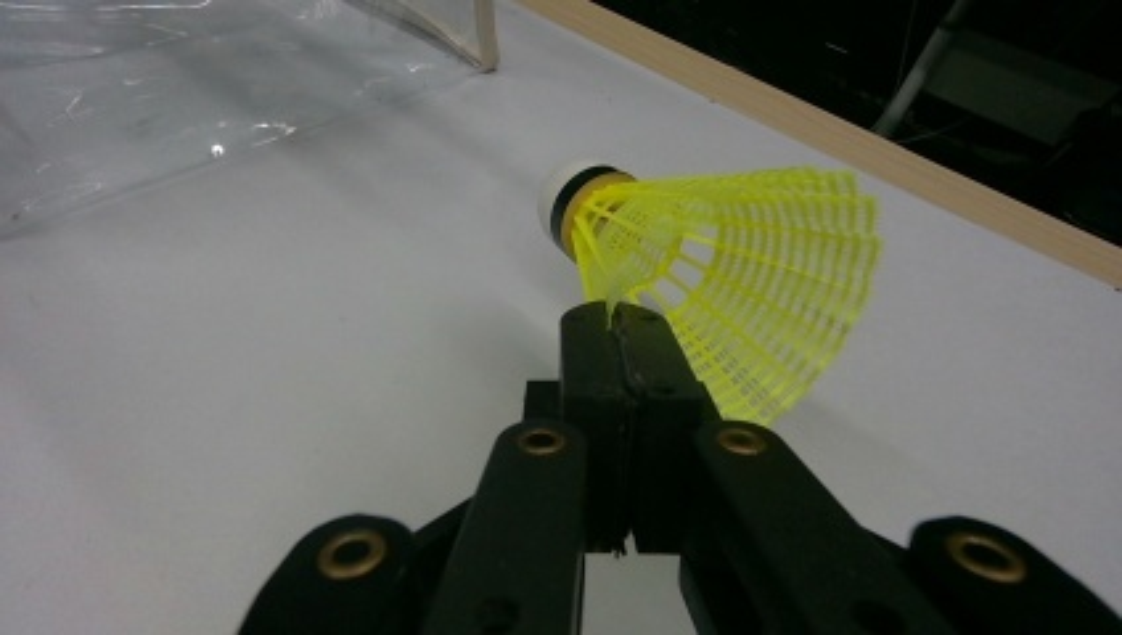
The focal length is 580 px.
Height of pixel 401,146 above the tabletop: 0.0 cm
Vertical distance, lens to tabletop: 14.5 cm
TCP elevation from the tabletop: 5.8 cm
